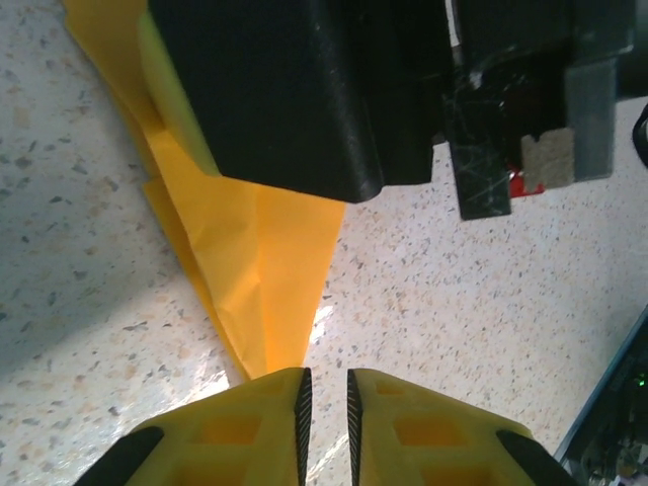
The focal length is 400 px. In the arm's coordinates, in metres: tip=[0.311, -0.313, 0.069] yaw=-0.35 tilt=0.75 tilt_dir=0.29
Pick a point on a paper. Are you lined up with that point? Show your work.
Paper: at (265, 265)
Going straight down, the gripper lands at: (236, 333)
Error right in the image: about 0.013 m
Error up in the image: about 0.023 m
Image right, in the arm's axes = (cos(yaw), sin(yaw)) = (cos(-0.35), sin(-0.35)) = (0.939, -0.343)
Image up, in the arm's axes = (-sin(yaw), cos(yaw)) = (0.343, 0.939)
Move = error right * image right + error up * image up = 0.013 * (0.939, -0.343) + 0.023 * (0.343, 0.939) = (0.020, 0.017) m
Goal = tip + move = (0.311, -0.313) + (0.020, 0.017) = (0.331, -0.296) m
Distance to move = sqrt(0.020^2 + 0.017^2) = 0.026 m
Lined up (within 0.02 m)? 0.026 >= 0.02, so no
